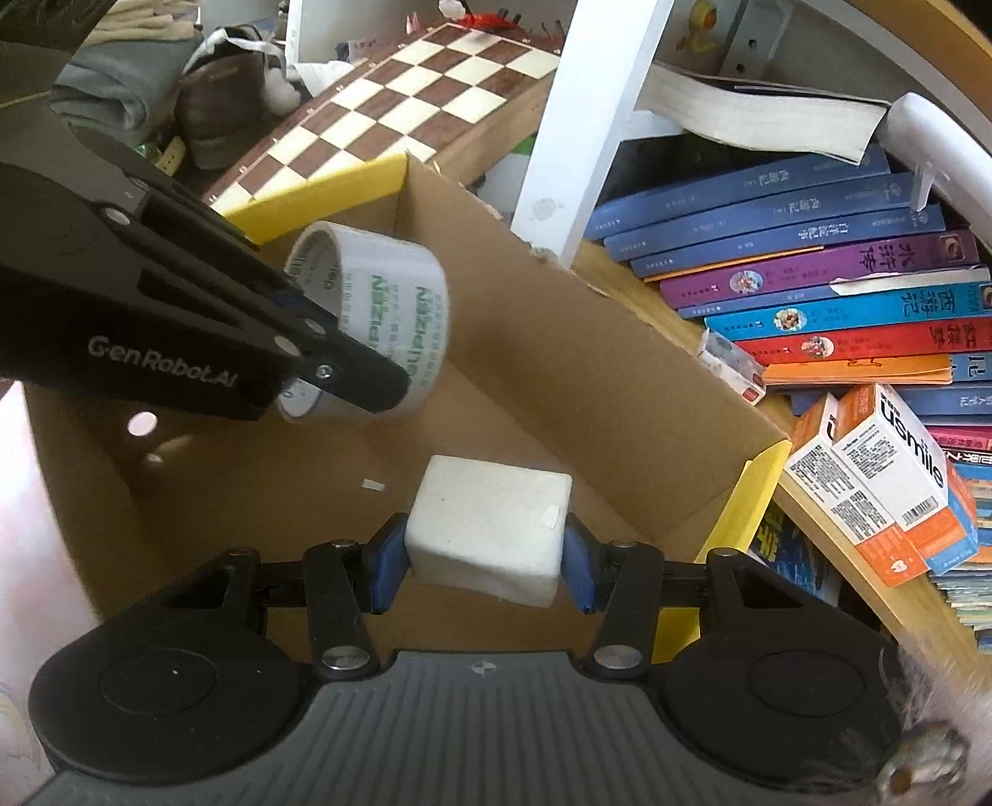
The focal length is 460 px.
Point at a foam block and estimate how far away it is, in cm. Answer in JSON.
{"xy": [483, 527], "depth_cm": 13.3}
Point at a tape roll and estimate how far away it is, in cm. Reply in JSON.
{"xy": [384, 286], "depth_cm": 15.2}
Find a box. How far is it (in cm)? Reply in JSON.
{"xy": [814, 465], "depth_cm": 23.1}
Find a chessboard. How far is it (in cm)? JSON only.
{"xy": [449, 82], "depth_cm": 25.8}
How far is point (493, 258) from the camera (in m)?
0.219
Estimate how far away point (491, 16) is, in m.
0.257
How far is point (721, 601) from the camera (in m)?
0.066
